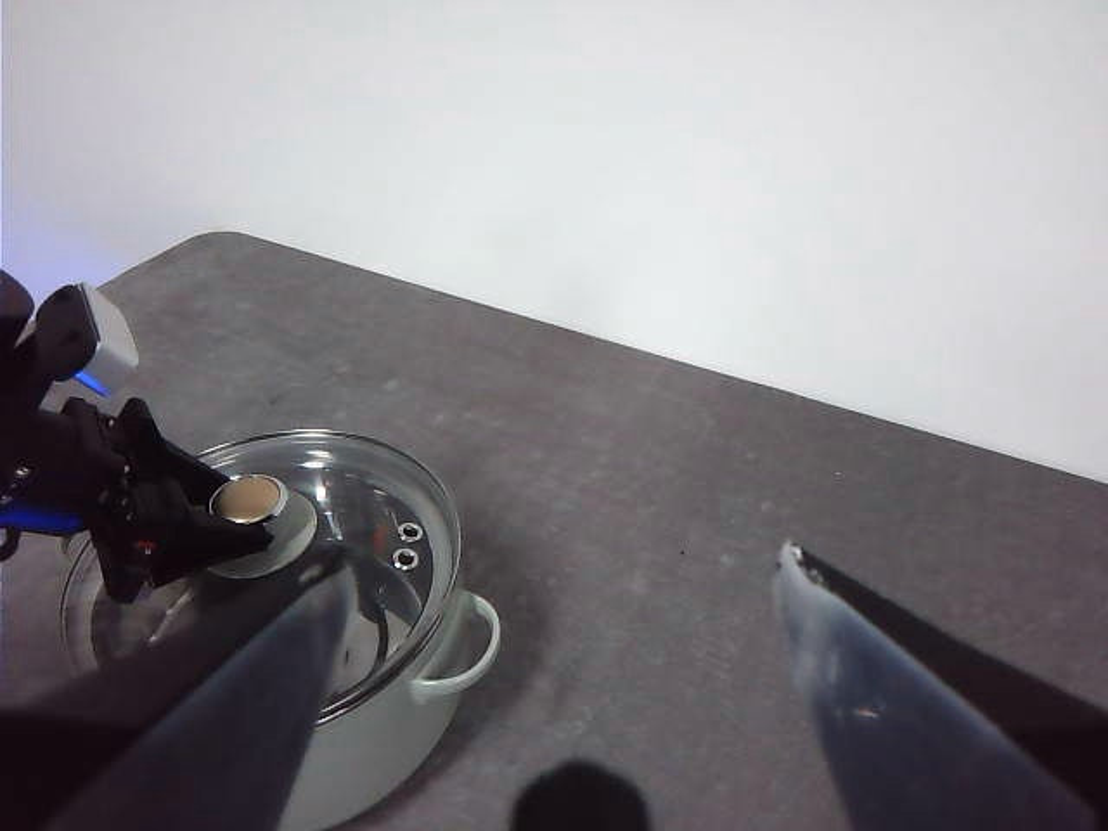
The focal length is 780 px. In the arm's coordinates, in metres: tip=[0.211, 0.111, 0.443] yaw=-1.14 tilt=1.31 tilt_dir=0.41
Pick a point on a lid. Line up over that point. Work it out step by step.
Lid: pixel (383, 506)
Going straight down, the gripper lands: below the image
Gap right in the image ≈ -0.098 m
Gap up in the image ≈ 0.308 m
Image right, in the arm's axes = (cos(yaw), sin(yaw)) = (cos(-1.14), sin(-1.14)) = (0.418, -0.909)
Image up, in the arm's axes = (-sin(yaw), cos(yaw)) = (0.909, 0.418)
Move = gap right × image right + gap up × image up = -0.098 × (0.418, -0.909) + 0.308 × (0.909, 0.418) = (0.239, 0.218) m
Target = tip + move = (0.211, 0.111) + (0.239, 0.218) = (0.450, 0.329) m
Length of the move = √(0.239² + 0.218²) = 0.323 m
Lined up already (within 0.02 m)? 0.323 ≥ 0.02, so no
